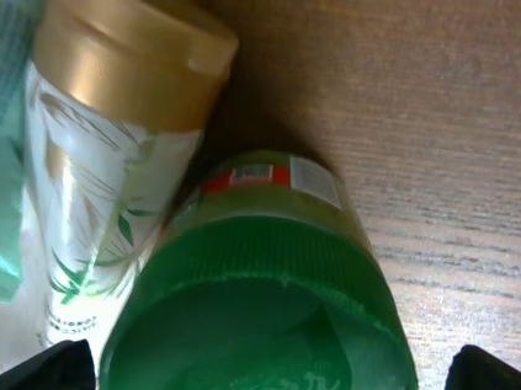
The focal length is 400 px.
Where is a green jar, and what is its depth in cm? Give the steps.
Pixel: (258, 351)
Edge pixels: (132, 297), (391, 297)
Size in the image = 391 - 132 = 259 px
True size ≈ 5.3 cm
Depth = focal length * true size / size in the image = 400 * 5.3 / 259 = 8.2 cm
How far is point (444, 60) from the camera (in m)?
0.130
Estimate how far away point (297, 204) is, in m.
0.096
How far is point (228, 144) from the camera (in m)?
0.145
